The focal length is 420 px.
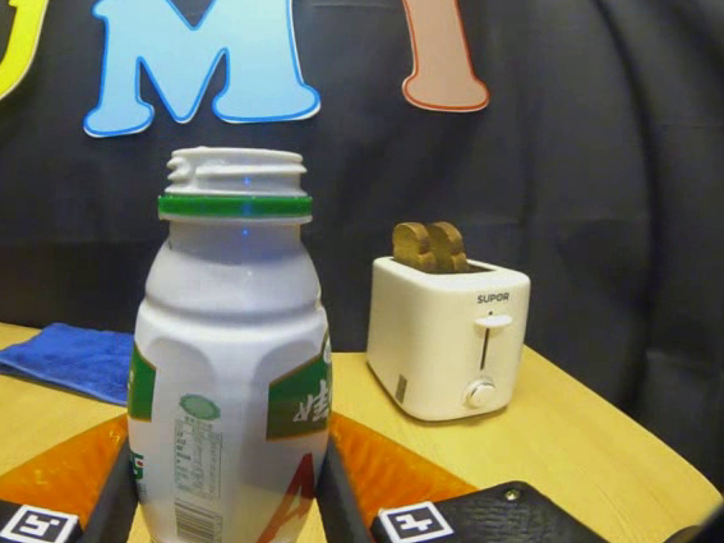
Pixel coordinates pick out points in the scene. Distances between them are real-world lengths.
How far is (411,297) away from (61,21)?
71.5 cm

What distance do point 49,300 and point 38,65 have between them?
1.505 ft

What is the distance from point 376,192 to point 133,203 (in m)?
0.343

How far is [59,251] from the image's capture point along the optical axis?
495 millimetres

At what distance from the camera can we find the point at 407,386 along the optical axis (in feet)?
1.317

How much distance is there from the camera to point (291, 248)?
0.092 meters

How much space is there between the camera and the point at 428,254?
43.1cm

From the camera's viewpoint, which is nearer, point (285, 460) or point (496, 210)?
point (285, 460)

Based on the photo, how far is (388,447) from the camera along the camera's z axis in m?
0.113

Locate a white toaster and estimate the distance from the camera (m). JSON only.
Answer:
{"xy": [447, 337], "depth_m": 0.365}

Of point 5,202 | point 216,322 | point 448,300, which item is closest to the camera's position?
point 216,322

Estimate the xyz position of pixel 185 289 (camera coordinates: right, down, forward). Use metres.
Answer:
(-0.038, 0.005, 0.082)

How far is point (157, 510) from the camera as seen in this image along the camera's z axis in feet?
0.295

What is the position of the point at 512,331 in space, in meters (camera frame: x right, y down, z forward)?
(0.150, 0.066, 0.375)

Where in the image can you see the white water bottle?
[230, 381]

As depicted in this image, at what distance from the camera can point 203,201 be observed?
7.8 centimetres

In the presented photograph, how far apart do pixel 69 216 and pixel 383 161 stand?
1.559 feet

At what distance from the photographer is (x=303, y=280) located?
9.3 cm

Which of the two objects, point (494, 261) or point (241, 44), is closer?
point (241, 44)
